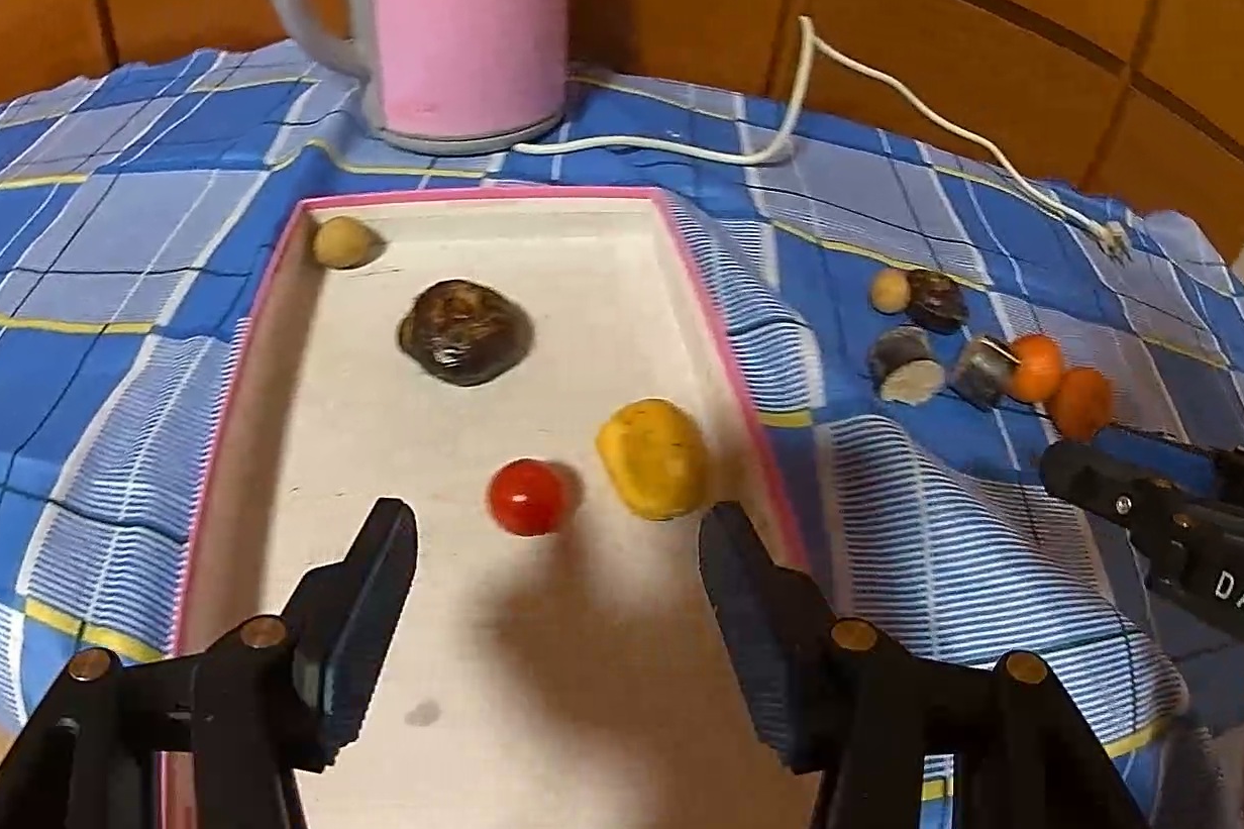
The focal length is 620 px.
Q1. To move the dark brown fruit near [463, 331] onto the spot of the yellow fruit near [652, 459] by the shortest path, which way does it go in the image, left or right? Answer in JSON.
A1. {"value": "right"}

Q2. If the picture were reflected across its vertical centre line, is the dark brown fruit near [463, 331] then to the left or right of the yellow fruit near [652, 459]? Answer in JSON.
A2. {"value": "right"}

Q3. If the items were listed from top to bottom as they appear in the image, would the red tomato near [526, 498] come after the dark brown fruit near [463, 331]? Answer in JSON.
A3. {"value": "yes"}

